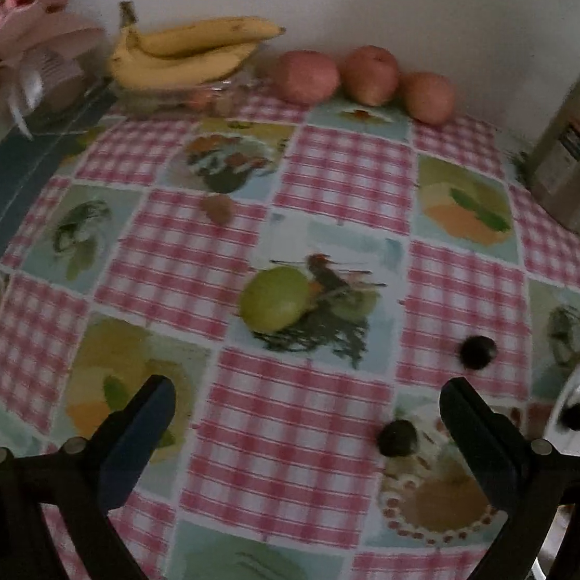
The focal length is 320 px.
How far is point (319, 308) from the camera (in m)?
0.233
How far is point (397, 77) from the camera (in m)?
0.314
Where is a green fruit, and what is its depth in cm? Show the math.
Location: (274, 299)
Edge pixels: (240, 315), (308, 282)
Size in the image = sqrt((308 - 240)^2 + (315 - 282)^2) = 76 px
Actual size: about 5.0 cm
Distance = focal length * actual size / size in the image = 320 * 5.0 / 76 = 21.1 cm
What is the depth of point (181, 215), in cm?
26.5
